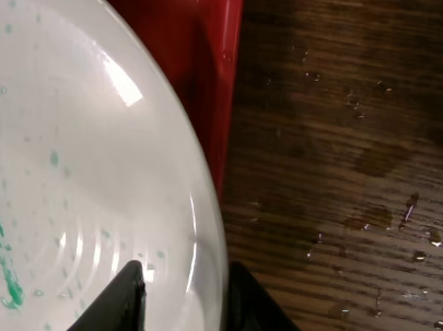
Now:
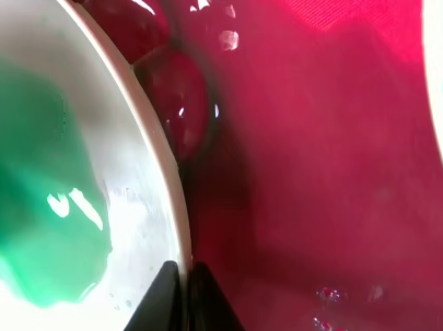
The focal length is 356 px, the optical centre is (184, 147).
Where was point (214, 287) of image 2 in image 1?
on the gripper
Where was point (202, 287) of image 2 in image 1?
on the gripper
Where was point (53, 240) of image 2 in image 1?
out of view
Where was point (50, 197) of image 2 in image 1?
out of view
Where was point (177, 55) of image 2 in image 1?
out of view
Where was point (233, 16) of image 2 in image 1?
out of view
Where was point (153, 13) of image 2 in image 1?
out of view
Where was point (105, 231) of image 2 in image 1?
out of view
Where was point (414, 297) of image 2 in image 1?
out of view
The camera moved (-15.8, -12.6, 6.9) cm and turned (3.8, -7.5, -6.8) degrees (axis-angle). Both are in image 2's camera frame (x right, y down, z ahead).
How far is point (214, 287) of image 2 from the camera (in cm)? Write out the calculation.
In image 1: it moves with the camera, so can't triangulate
Estimated depth ~ 7.5 cm
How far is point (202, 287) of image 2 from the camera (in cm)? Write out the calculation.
In image 1: it moves with the camera, so can't triangulate
Estimated depth ~ 7.5 cm
